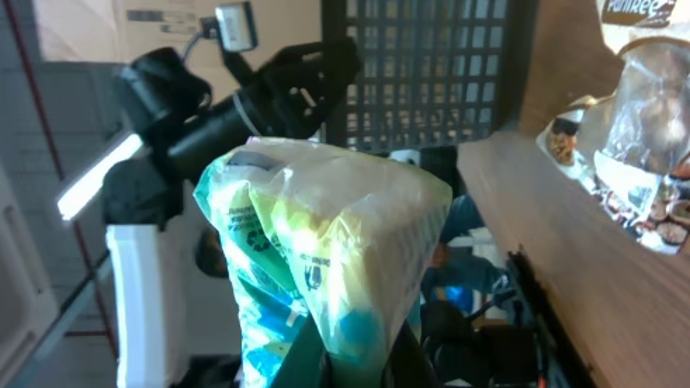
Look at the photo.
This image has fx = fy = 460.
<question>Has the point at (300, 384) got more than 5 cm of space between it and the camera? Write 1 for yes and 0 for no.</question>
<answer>1</answer>
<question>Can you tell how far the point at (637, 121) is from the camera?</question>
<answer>0.291 m.</answer>
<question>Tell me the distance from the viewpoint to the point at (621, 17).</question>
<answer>0.288 m.</answer>
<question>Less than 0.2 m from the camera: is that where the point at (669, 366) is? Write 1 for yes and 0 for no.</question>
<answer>0</answer>
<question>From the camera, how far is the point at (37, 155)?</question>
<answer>3.543 m.</answer>
